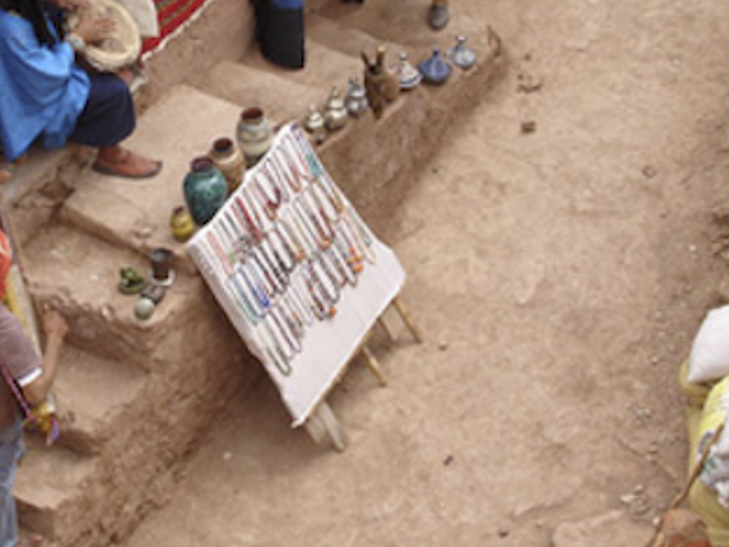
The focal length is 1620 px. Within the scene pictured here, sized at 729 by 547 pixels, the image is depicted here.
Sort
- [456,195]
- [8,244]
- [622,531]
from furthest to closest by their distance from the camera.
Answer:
1. [456,195]
2. [622,531]
3. [8,244]

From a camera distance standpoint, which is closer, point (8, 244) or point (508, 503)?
point (8, 244)

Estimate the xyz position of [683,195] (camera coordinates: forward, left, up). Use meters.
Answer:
(7.95, -1.54, 0.38)

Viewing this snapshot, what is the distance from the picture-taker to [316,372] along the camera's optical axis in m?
7.01

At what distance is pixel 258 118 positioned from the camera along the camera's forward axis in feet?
22.9

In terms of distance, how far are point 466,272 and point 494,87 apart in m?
1.37

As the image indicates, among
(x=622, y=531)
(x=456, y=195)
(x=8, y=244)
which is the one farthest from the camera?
(x=456, y=195)

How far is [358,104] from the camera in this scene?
767 cm

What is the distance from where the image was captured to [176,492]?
697 centimetres

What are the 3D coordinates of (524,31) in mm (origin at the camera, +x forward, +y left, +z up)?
(8941, -878, 1329)

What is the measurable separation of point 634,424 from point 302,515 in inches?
57.2

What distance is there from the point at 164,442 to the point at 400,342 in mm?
1236

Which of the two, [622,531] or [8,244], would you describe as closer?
[8,244]

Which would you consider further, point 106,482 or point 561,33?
point 561,33

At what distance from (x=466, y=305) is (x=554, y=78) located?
170 centimetres

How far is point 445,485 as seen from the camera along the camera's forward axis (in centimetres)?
687

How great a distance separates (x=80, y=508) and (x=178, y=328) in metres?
0.83

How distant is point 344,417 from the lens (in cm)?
717

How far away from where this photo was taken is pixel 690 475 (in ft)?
21.1

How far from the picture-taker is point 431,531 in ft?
22.1

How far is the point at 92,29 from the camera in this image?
6719 millimetres

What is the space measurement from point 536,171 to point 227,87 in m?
1.62

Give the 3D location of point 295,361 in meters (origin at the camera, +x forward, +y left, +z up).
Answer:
(6.96, 0.30, -0.37)
